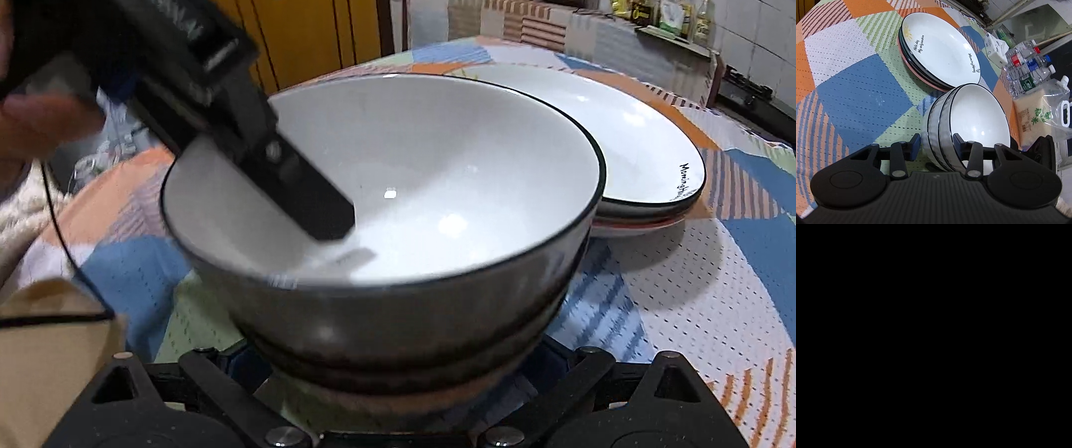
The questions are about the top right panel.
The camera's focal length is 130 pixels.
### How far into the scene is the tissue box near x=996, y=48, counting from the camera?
Roughly 42.2 centimeters.

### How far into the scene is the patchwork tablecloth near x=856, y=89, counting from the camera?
Roughly 16.0 centimeters.

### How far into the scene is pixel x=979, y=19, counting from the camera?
Roughly 115.2 centimeters.

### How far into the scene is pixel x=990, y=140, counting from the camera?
Roughly 17.8 centimeters.

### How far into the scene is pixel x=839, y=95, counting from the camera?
Roughly 14.2 centimeters.

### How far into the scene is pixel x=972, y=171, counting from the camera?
Roughly 6.2 centimeters.

